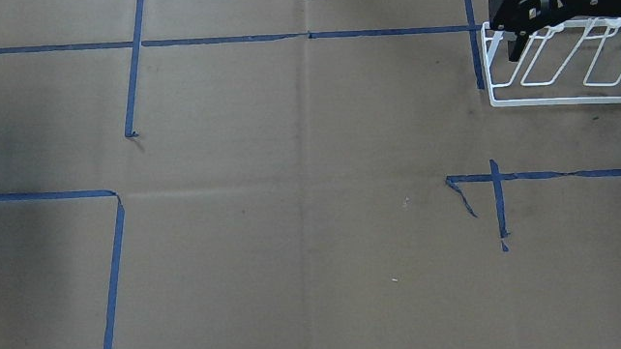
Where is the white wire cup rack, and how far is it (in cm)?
(575, 63), 93.7 cm
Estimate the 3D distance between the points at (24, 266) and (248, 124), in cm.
34.5
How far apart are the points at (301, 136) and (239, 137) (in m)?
0.08
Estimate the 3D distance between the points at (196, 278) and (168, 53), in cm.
34.7
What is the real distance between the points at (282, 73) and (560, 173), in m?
0.40
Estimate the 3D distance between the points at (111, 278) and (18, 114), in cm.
29.3
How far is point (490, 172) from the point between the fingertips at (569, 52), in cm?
33.1
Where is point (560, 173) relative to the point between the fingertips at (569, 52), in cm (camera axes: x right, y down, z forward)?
11.7, 9.0, 31.2
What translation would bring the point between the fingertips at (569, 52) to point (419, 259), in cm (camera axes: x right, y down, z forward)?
-7.2, 19.7, 27.5
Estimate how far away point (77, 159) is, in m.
0.92
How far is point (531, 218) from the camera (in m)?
0.85
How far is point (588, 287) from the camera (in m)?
0.81
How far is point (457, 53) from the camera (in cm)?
95.2
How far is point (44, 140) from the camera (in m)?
0.94
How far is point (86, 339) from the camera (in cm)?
81.7
